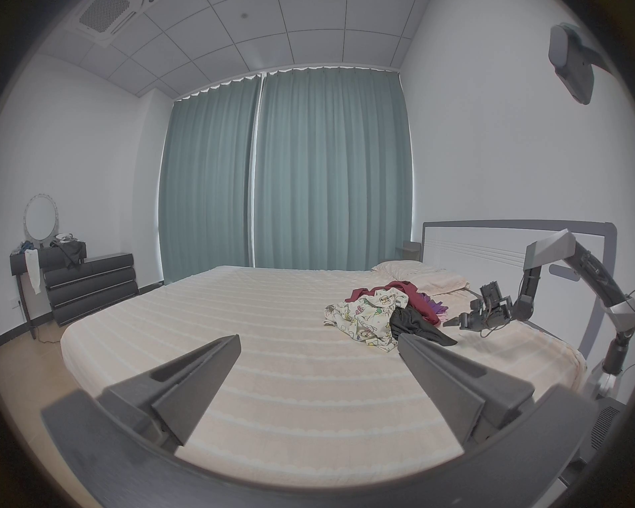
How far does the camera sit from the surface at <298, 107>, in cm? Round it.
I'd estimate 163cm.

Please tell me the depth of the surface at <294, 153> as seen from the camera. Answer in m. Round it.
1.73m, roughly.

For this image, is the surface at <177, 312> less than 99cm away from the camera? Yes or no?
yes

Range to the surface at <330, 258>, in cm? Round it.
Roughly 187cm from the viewpoint.

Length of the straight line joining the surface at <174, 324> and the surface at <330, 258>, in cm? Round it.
roughly 153cm

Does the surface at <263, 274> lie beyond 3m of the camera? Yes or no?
no

